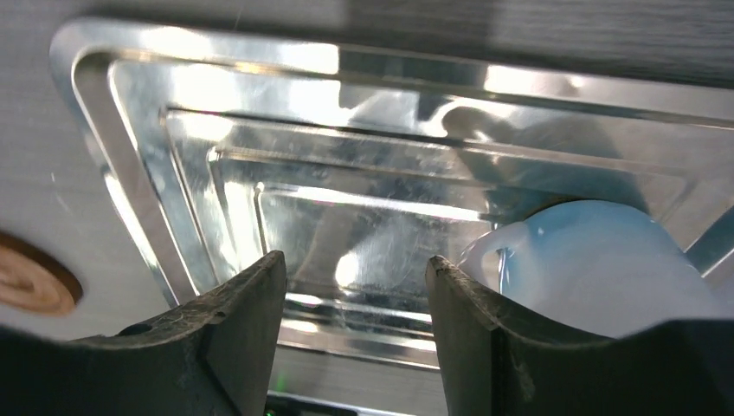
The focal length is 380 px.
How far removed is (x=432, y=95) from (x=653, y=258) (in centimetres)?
11.6

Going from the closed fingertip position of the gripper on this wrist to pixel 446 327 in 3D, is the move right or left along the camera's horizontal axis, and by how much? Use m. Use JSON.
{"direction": "right", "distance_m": 0.028}

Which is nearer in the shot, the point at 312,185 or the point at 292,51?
the point at 292,51

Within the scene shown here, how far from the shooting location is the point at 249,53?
0.15 meters

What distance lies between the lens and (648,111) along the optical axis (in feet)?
0.50

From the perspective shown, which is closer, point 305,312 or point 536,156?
point 536,156

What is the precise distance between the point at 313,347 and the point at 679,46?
1.020ft

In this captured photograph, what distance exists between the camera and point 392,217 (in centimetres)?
21.7

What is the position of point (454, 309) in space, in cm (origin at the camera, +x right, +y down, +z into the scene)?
(2.4, 2.6, 9.9)

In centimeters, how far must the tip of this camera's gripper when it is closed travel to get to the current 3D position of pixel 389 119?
6.8

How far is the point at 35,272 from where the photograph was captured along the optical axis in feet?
0.99

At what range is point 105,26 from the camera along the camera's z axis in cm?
15.4

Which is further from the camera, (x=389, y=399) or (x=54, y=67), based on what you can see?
(x=389, y=399)

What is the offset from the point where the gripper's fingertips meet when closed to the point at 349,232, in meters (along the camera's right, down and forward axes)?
(-0.005, -0.006, 0.081)

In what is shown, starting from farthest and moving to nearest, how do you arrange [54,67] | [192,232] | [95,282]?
[95,282], [192,232], [54,67]

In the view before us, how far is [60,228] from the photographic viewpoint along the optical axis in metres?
0.27

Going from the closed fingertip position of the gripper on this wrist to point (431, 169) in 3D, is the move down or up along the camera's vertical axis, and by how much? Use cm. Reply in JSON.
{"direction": "up", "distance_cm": 4.0}

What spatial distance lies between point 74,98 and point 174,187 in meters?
0.07

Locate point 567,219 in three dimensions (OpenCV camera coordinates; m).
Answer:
(0.099, 0.003, 0.181)

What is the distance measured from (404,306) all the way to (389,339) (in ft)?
0.17

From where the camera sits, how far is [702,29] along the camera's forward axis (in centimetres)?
13.3

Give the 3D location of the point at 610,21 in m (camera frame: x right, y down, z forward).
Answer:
(0.091, -0.070, 0.135)

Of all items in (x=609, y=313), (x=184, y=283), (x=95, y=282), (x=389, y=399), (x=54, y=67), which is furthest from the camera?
(x=389, y=399)

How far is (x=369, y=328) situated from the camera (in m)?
0.30

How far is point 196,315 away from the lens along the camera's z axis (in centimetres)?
8.2

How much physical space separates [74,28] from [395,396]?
393mm

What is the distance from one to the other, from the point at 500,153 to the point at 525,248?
0.156 feet
